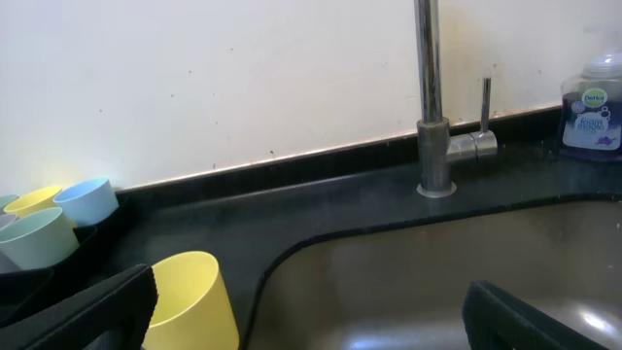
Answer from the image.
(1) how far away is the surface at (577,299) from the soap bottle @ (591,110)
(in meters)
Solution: Looks like 0.226 meters.
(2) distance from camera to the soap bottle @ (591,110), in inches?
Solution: Depth: 15.1 inches.
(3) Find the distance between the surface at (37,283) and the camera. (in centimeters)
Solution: Somewhere near 38.3 centimeters.
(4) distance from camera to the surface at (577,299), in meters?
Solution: 0.363 meters, roughly.
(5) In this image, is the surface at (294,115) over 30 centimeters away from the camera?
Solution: Yes
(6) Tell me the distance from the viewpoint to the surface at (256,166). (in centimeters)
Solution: It's 50.1 centimeters away.
